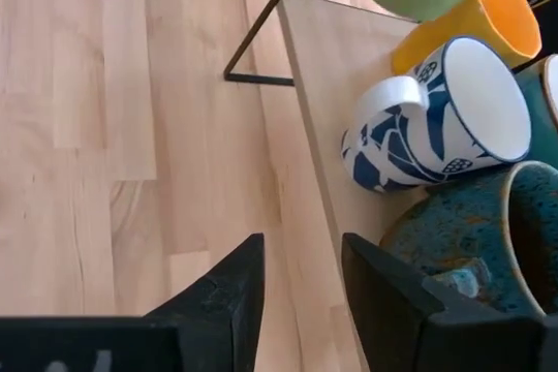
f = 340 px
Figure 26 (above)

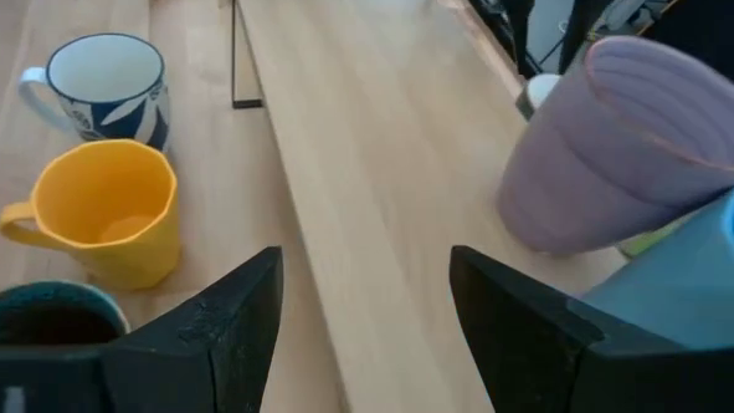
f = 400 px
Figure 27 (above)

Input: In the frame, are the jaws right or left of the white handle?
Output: Right.
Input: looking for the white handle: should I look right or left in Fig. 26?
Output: Right.
